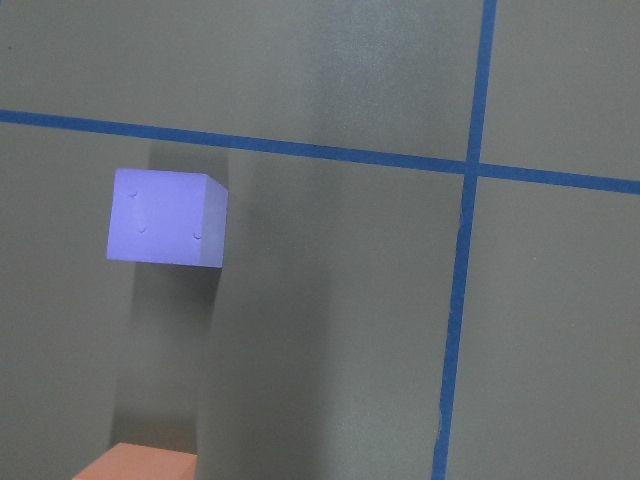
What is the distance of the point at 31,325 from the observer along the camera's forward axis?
358mm

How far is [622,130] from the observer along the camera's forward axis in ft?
1.15

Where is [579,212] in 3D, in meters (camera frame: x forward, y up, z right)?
(0.348, 0.020, 0.196)

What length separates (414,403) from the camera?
0.34 metres

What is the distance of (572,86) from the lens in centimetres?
35.6

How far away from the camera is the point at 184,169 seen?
0.36 m

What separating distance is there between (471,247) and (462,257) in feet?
0.03

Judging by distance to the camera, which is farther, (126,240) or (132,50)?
(132,50)

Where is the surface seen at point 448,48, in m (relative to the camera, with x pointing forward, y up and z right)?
(0.363, 0.149, 0.101)

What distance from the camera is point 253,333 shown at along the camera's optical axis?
13.81 inches

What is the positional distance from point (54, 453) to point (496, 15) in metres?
0.48

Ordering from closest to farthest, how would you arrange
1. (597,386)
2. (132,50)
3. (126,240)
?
(126,240), (597,386), (132,50)

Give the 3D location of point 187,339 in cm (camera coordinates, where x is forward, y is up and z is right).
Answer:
(35.3, -7.7, -10.1)

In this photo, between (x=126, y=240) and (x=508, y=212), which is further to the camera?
(x=508, y=212)

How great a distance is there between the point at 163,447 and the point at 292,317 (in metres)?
0.14

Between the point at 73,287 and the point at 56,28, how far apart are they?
21.3 cm

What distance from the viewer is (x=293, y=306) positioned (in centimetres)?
35.1

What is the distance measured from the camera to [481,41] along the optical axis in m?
0.36

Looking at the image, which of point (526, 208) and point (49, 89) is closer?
point (526, 208)

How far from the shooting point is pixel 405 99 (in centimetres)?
36.1

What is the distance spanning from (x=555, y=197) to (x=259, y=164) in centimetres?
22.8

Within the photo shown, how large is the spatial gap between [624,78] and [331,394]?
33.1 centimetres

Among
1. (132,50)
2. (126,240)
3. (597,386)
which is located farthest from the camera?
(132,50)
